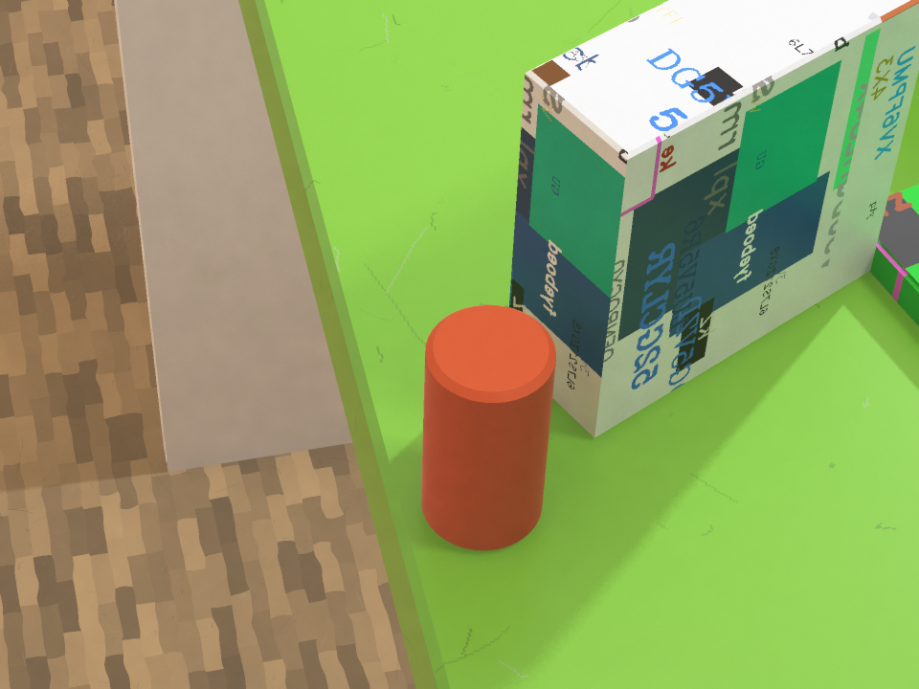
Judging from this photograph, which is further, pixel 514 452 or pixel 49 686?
pixel 49 686

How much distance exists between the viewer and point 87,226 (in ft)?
4.825

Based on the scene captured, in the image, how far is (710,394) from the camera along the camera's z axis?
1.531 ft

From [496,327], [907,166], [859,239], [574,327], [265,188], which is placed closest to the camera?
[496,327]

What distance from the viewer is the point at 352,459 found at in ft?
4.414

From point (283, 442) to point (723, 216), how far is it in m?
0.923

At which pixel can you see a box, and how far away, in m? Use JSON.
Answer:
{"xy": [703, 184], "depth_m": 0.421}

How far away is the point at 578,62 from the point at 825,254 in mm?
87

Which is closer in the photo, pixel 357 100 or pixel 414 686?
pixel 357 100

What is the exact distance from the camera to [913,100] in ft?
1.740

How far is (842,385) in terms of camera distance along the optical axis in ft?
1.541

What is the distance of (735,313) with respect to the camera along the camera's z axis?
46.3 cm

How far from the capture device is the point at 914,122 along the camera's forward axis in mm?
525

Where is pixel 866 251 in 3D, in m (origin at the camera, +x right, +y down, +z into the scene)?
(0.089, -0.020, 0.484)

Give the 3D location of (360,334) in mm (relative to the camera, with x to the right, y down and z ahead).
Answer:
(-21, -2, 475)

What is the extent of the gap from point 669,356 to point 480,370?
6.3cm

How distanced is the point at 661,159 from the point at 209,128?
2.478 feet

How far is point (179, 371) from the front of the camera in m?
1.271
